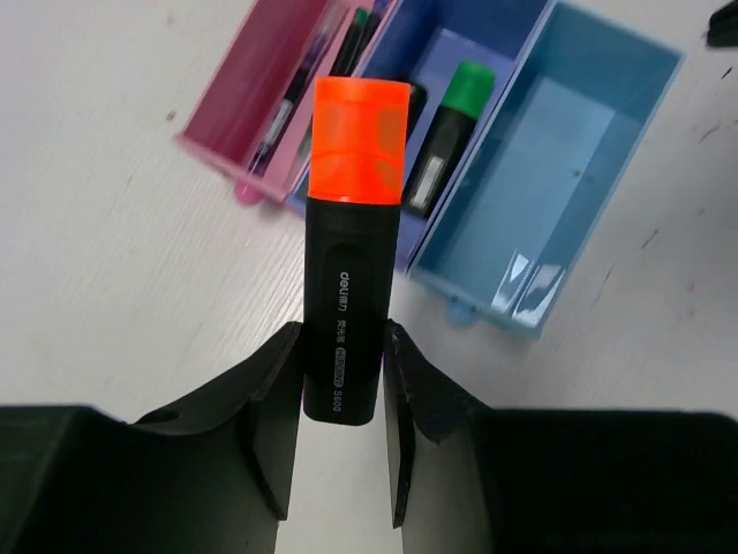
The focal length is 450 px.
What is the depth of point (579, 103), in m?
0.300
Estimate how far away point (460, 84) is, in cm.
29.1
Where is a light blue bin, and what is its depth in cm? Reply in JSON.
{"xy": [519, 214], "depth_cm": 30.0}
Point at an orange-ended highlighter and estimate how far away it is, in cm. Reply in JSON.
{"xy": [360, 121], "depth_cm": 11.8}
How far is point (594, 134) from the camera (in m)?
0.298
